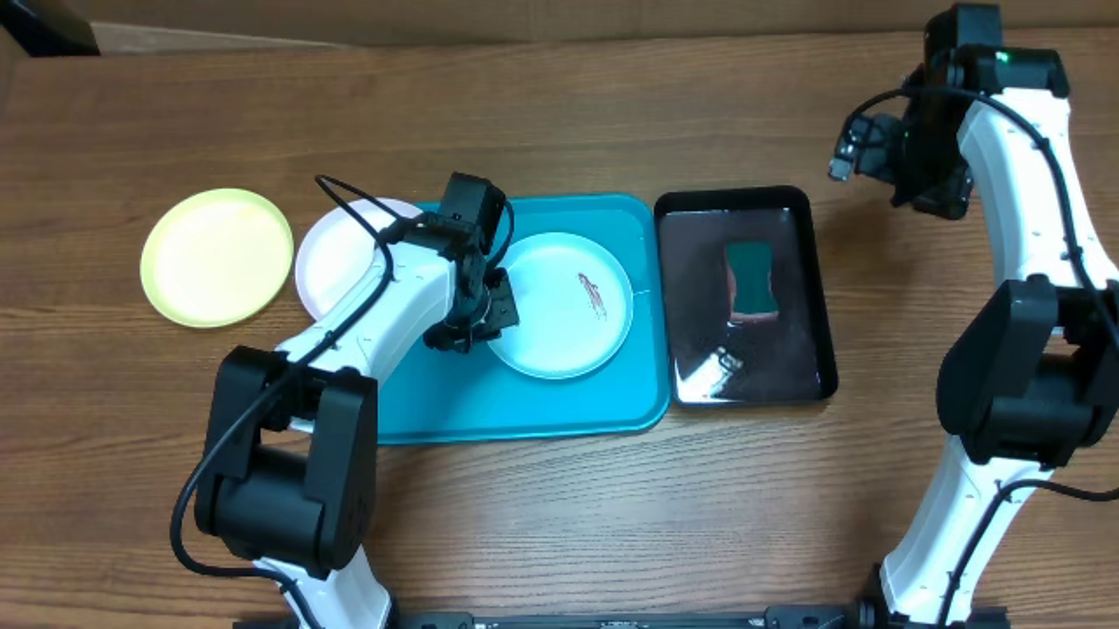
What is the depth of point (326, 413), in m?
0.464
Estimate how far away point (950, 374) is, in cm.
56.5
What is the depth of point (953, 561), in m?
0.616
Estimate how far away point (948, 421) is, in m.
0.561
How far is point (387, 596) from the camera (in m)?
0.698
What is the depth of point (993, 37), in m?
0.672
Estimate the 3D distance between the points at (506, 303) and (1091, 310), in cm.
50.8
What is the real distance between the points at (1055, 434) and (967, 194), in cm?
34.6
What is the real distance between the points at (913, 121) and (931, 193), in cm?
7.8
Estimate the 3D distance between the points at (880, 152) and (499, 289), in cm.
40.3
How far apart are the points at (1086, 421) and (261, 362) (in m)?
0.526
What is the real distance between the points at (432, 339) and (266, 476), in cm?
35.0
